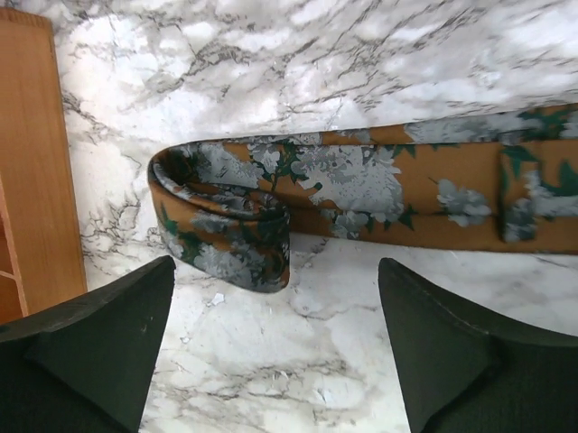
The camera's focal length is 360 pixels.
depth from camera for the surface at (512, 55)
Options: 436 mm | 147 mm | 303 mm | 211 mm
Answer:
147 mm
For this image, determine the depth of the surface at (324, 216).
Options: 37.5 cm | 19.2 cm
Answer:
19.2 cm
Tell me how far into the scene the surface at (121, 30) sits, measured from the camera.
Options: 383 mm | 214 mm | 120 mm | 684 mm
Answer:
214 mm
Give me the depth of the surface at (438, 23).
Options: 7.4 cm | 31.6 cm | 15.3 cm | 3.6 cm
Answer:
15.3 cm
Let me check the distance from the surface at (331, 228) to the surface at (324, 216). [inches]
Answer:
0.3 in
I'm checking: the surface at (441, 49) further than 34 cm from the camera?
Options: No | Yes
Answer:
No
